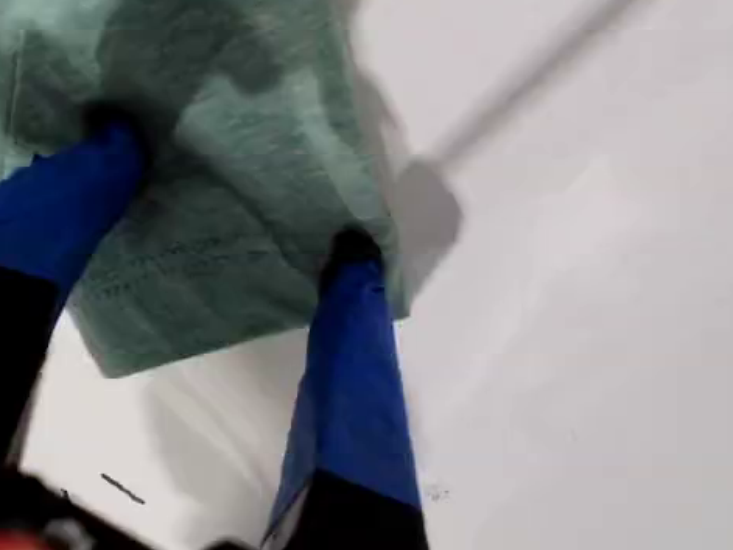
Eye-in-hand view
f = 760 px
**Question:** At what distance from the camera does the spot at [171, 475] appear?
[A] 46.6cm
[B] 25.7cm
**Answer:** B

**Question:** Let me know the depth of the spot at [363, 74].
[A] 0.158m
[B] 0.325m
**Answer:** A

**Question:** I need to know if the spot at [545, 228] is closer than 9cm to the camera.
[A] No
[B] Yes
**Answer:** A

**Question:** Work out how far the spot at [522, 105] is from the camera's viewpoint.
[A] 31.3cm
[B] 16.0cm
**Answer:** B

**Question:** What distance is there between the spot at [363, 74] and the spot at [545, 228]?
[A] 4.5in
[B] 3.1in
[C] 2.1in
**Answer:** C

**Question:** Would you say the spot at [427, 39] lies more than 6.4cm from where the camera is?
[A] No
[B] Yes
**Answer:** B

